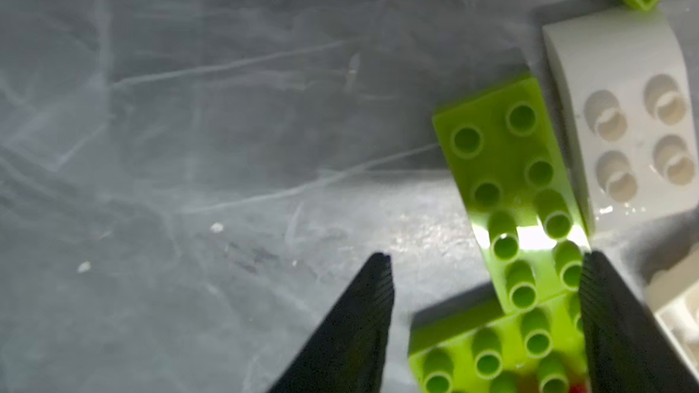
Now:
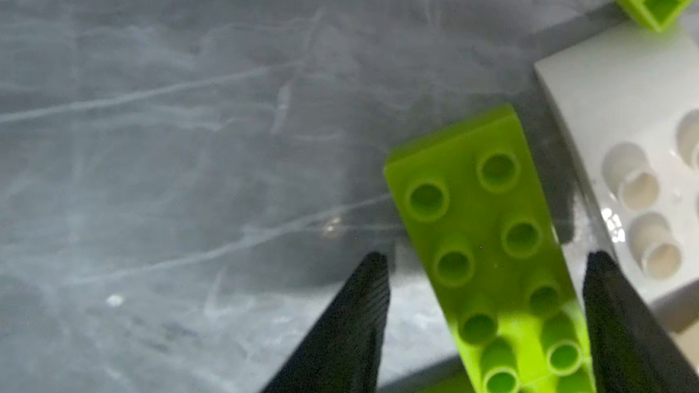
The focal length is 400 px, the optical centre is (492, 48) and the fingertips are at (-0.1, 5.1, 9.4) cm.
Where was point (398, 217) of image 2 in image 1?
[442, 158]
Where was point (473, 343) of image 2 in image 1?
[501, 259]
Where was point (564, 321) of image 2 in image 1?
[573, 247]
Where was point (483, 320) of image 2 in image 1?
[509, 242]
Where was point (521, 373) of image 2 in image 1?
[538, 291]
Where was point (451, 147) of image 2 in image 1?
[485, 101]
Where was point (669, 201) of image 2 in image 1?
[632, 144]
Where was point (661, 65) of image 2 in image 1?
[639, 36]
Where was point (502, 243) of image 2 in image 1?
[525, 177]
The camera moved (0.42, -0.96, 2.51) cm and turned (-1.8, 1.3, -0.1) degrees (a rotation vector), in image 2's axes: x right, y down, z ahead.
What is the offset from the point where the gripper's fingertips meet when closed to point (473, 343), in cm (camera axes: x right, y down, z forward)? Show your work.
In image 1: (501, 259)
Lens distortion: small
With the camera's turn undone = (501, 259) rotated by (1.8, -1.3, 0.1) degrees = (491, 243)
Disparity in y = 243 - 343 = -100 px
Pixels from centre = 243 - 48 = 195 px
Depth = (focal length * move down - pixels from centre * move ahead) / disparity = (400 * (-0.96) - 195 * 2.51) / (-100) = (-384 - 489.45) / (-100) = -873.45 / (-100) = 8.7 cm
Right of the camera ~ -0.4 cm
Down from the camera ~ 6.0 cm
Offset = (right, down, depth) - fingertips = (-0.4, 6.0, 8.7) - (-0.1, 5.1, 9.4) = (-0.3, 0.9, -0.7) cm
Would the fingertips close on that exact spot? yes
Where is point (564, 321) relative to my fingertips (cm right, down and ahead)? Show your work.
In image 1: (573, 247)
Lens distortion: small
With the camera's turn undone = (573, 247) rotated by (1.8, -1.3, 0.1) degrees = (562, 231)
Disparity in y = 231 - 321 = -90 px
Pixels from centre = 231 - 48 = 183 px
Depth = (focal length * move down - pixels from centre * move ahead) / disparity = (400 * (-0.96) - 183 * 2.51) / (-90) = (-384 - 459.33) / (-90) = -843.33 / (-90) = 9.4 cm
Right of the camera ~ 1.7 cm
Down from the camera ~ 6.0 cm
Offset = (right, down, depth) - fingertips = (1.7, 6.0, 9.4) - (-0.1, 5.1, 9.4) = (1.8, 0.9, 0.0) cm
Would the fingertips close on that exact spot? yes
